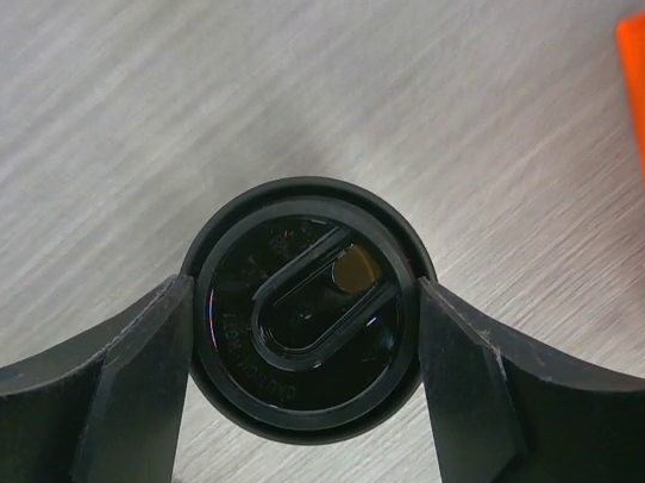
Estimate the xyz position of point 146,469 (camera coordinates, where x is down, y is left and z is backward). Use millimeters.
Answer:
(50, 39, -102)

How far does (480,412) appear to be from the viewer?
9.4 centimetres

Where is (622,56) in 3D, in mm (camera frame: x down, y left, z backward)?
(-104, -168, -259)

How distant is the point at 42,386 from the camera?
0.212ft

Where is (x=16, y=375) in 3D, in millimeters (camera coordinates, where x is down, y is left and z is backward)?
(21, 49, -73)

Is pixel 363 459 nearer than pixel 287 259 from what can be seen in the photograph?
No

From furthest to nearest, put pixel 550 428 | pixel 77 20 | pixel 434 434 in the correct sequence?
pixel 77 20 → pixel 434 434 → pixel 550 428

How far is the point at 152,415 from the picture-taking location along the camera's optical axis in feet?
0.35

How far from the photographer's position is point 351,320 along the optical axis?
145 millimetres

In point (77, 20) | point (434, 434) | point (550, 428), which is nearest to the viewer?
point (550, 428)

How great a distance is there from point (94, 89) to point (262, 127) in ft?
0.32

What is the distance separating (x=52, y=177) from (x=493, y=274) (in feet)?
0.84

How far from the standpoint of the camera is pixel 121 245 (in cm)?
26.3

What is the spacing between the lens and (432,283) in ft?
0.46

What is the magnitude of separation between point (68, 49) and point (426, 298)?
0.793 feet

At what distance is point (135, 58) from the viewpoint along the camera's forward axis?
25.5 cm

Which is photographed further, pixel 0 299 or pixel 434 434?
pixel 0 299

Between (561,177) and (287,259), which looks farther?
(561,177)

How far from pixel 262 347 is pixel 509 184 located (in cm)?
18.5

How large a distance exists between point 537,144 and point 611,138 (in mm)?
43

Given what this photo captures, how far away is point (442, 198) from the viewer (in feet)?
0.87

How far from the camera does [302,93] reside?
258 mm

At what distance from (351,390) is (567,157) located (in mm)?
198
